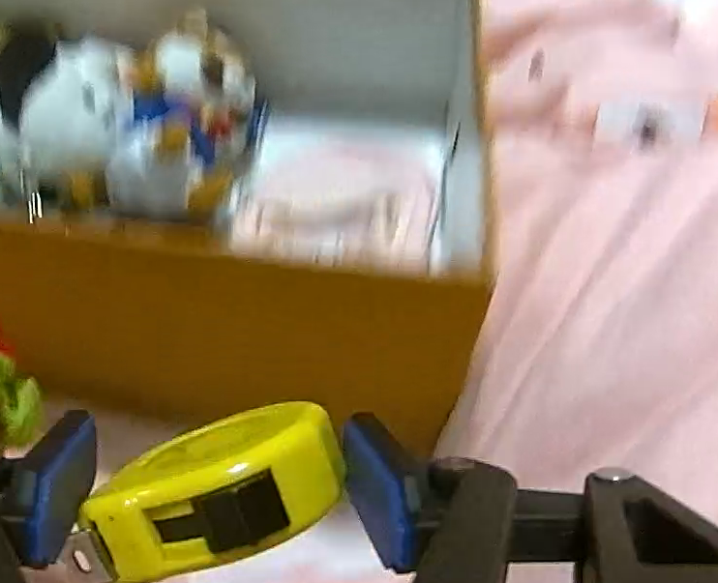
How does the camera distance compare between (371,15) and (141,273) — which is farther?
(371,15)

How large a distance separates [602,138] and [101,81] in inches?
9.60

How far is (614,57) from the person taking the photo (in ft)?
1.193

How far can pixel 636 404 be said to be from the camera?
188 millimetres

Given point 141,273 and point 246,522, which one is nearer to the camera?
point 246,522

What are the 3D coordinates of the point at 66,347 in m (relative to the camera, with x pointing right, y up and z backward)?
(-0.117, -0.024, -0.275)

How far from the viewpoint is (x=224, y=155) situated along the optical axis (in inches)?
13.55

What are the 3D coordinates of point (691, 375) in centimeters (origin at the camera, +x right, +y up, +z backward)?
(9.2, -2.3, -18.2)

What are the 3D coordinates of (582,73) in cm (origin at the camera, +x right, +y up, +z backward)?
(12.1, 11.2, -35.9)

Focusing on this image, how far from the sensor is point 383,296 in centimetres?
22.5

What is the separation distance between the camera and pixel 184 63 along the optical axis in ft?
1.124

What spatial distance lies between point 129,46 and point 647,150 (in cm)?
30.2

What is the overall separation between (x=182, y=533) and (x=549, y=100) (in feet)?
1.027

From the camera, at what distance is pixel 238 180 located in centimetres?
35.8

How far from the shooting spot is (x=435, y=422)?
0.930 ft

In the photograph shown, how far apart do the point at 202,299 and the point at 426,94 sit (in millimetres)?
233

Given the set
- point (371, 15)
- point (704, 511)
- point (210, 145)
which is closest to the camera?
point (704, 511)

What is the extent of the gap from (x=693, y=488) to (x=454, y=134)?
24.6cm

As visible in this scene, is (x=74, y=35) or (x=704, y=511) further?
(x=74, y=35)

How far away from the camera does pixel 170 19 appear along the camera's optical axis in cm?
38.7

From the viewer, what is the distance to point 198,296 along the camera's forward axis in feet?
0.775

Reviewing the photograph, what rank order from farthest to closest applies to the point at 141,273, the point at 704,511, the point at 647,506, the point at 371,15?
1. the point at 371,15
2. the point at 141,273
3. the point at 704,511
4. the point at 647,506

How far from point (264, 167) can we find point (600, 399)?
9.85 inches
